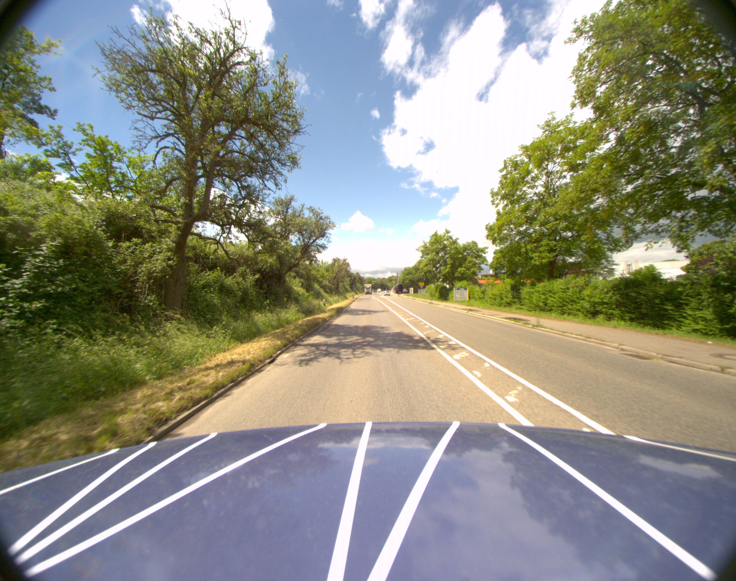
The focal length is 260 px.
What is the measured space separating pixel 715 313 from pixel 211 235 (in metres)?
18.2

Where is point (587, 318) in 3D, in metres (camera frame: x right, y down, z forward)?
(10.57, 1.21, 12.56)

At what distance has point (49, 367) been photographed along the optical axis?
4.82m

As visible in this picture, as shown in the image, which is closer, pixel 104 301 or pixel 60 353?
pixel 60 353

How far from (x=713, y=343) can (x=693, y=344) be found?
0.41 m

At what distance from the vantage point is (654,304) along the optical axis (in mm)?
9189

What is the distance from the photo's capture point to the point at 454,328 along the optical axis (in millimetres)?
10990

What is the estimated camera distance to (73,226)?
599 cm

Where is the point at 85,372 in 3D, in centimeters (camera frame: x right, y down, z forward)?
(-474, 131, 432)

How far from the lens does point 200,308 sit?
10.1m

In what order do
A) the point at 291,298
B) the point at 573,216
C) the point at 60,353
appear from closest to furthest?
the point at 60,353 < the point at 573,216 < the point at 291,298

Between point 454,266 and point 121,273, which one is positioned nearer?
point 121,273

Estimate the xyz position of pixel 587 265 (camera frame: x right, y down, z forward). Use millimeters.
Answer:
(14090, -1776, 16688)

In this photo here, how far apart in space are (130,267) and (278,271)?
980cm

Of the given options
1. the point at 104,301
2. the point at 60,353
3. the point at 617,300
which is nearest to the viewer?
the point at 60,353

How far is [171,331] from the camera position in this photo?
337 inches

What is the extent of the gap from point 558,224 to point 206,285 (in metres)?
19.4

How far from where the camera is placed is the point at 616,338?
8.15 meters

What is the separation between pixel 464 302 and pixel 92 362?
2679cm

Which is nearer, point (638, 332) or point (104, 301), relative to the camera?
point (104, 301)

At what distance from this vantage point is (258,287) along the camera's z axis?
16.7 m

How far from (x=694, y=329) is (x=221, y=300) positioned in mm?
16752

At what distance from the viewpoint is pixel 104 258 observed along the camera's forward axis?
7.87 metres
